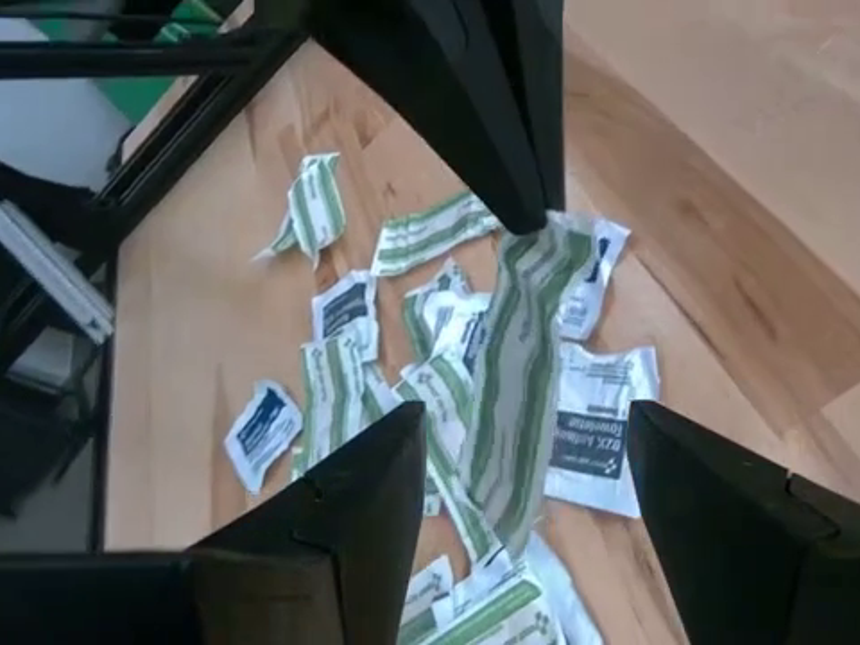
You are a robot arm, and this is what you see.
> Counting pixel columns from the left edge, does the alcohol pad packet near (606, 378) sit in a higher-numbered column than the white-and-green bandage packet near (423, 233)?
yes
> If a cloth were dragged sideways across the view toward the right, which would be the final one it met, the white-and-green bandage packet near (423, 233) or the alcohol pad packet near (606, 378)?
the alcohol pad packet
> Suppose the image is mirrored top-to-bottom; is the white-and-green bandage packet near (423, 233) then positioned higher in it than the alcohol pad packet near (606, 378)?
no
